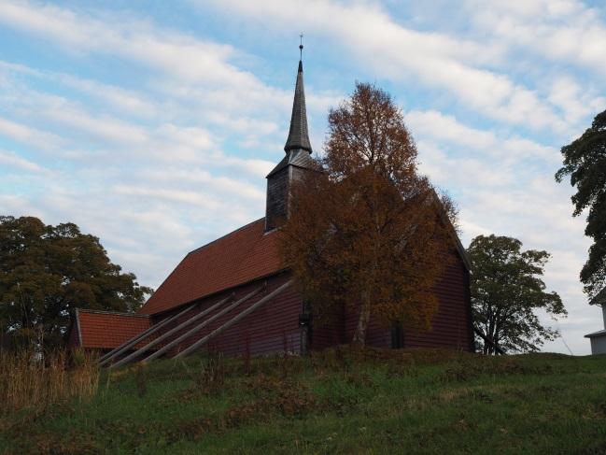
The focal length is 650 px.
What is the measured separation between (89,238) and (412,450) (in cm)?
4001

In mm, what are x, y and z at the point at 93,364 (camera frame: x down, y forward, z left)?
(3677, 17438, 5604)

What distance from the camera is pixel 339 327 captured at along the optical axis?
26.2 metres

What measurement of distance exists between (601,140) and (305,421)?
27650 millimetres

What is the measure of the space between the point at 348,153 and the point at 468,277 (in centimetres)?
810

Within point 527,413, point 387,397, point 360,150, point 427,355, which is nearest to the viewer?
point 527,413

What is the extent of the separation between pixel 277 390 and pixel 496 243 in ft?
116

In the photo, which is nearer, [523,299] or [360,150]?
[360,150]

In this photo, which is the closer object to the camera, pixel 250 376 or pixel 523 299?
pixel 250 376

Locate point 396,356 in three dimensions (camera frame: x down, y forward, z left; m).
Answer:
(3.63, 18.34, -2.63)

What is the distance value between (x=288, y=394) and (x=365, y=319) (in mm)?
8246

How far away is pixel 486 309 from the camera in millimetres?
45625

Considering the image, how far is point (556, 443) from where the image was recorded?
341 inches

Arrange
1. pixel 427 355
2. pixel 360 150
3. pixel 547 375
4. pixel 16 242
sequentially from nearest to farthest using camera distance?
pixel 547 375
pixel 427 355
pixel 360 150
pixel 16 242

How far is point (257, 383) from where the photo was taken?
14.5 meters

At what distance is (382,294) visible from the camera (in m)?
20.0

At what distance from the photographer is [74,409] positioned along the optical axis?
13320 millimetres

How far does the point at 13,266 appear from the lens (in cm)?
4197

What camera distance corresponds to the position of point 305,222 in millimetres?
21312

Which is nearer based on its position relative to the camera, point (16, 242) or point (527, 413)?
point (527, 413)

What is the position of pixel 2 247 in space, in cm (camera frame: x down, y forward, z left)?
(129, 4278, 1976)

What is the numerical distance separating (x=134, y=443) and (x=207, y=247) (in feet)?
98.4

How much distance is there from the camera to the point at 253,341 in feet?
92.3
